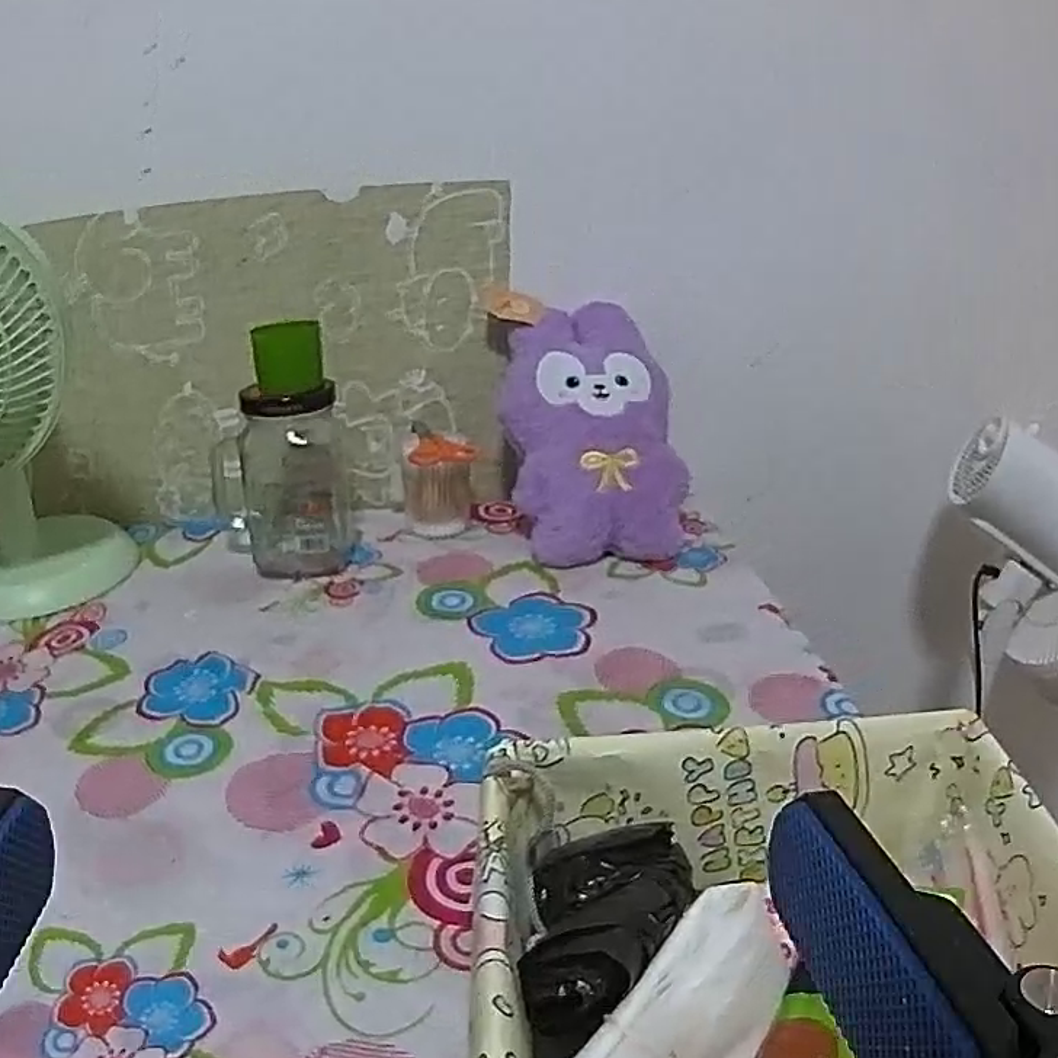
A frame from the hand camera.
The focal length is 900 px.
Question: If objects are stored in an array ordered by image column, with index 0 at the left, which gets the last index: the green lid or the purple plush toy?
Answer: the purple plush toy

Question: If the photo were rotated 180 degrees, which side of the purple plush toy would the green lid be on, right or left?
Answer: right

